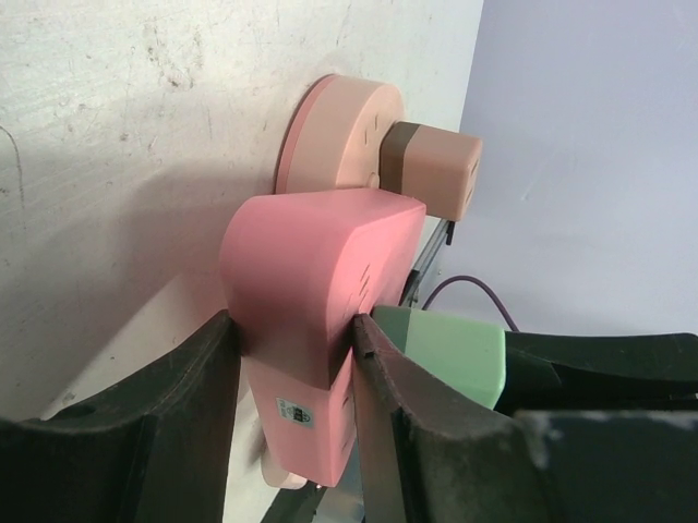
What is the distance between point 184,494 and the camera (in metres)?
0.082

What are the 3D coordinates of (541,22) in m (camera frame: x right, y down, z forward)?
(0.232, -0.290, 0.592)

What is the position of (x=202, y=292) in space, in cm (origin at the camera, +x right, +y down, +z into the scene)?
(-5.7, 1.2, 17.8)

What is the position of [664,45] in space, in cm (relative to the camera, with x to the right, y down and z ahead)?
(35.4, -24.4, 55.9)

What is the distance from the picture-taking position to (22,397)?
11.4cm

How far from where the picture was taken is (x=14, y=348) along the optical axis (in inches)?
4.25

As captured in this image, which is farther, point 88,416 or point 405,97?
point 405,97

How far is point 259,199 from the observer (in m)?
0.124

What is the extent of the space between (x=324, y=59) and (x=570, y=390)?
17.9 centimetres

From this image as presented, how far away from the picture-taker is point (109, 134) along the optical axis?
4.65 inches

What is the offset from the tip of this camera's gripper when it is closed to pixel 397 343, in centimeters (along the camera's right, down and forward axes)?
(3.3, 0.8, 0.8)

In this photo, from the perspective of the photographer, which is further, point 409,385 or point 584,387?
point 584,387

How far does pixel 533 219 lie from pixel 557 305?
6.09 inches

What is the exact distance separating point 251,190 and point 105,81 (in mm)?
83

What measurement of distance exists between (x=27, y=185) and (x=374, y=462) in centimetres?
9.6

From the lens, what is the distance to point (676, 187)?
629 millimetres

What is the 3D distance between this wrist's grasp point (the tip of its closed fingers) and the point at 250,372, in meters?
0.023

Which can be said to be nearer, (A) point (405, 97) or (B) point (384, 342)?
(B) point (384, 342)

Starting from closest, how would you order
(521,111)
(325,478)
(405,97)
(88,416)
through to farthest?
(88,416) < (325,478) < (405,97) < (521,111)

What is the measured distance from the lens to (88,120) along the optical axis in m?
0.111

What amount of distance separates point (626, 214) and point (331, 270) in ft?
2.218

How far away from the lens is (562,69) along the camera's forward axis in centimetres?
60.9

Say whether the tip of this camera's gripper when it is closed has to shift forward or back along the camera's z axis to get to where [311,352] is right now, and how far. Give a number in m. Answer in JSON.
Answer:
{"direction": "back", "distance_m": 0.020}

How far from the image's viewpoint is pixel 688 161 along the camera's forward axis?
1.999ft

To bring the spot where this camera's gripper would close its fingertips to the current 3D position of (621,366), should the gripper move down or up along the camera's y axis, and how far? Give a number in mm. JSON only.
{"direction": "down", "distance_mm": 22}

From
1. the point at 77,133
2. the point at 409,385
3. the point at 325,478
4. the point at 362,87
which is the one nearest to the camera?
the point at 409,385

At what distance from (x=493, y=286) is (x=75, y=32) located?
771 mm
